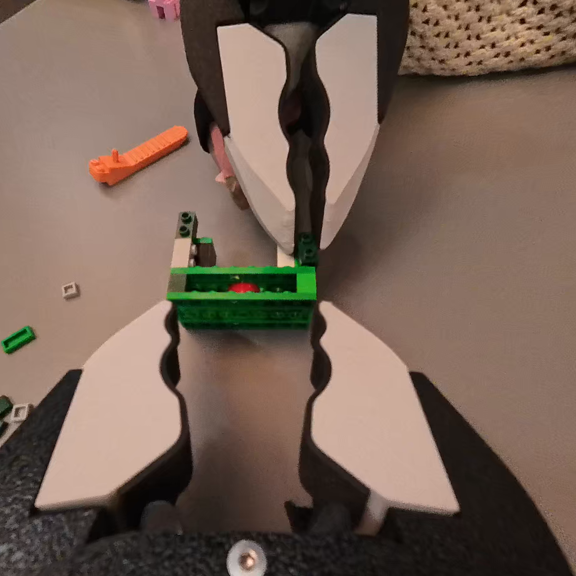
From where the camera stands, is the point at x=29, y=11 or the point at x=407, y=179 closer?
point at x=407, y=179
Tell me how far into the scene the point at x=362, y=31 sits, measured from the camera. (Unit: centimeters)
15.6
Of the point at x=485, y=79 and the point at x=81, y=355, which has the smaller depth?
point at x=81, y=355
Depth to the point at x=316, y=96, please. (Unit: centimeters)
15.8
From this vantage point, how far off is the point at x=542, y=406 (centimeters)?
15.5
